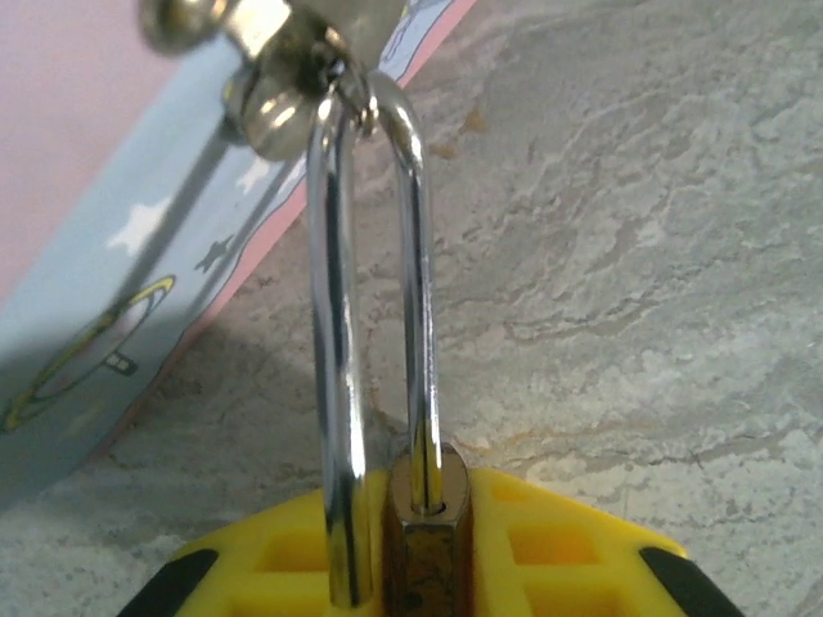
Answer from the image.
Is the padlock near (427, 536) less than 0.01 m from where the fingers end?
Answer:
Nope.
